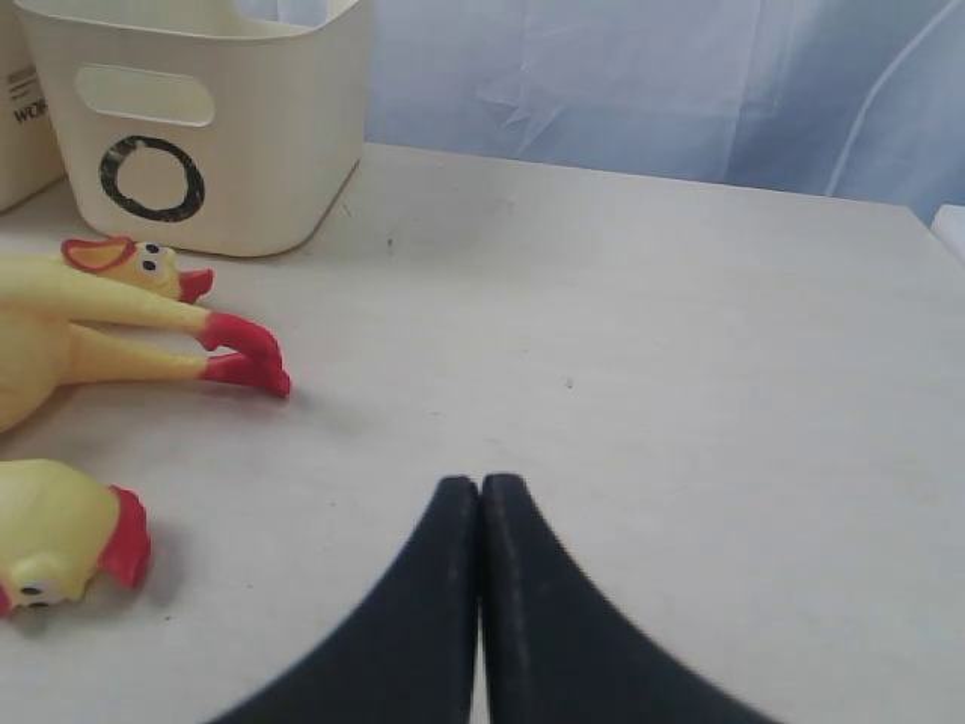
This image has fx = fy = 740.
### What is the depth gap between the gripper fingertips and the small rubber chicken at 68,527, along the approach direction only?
Approximately 131 millimetres.

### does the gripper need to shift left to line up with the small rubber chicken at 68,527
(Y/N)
Y.

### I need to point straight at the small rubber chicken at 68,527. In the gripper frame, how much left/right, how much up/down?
Left 148 millimetres / down 90 millimetres.

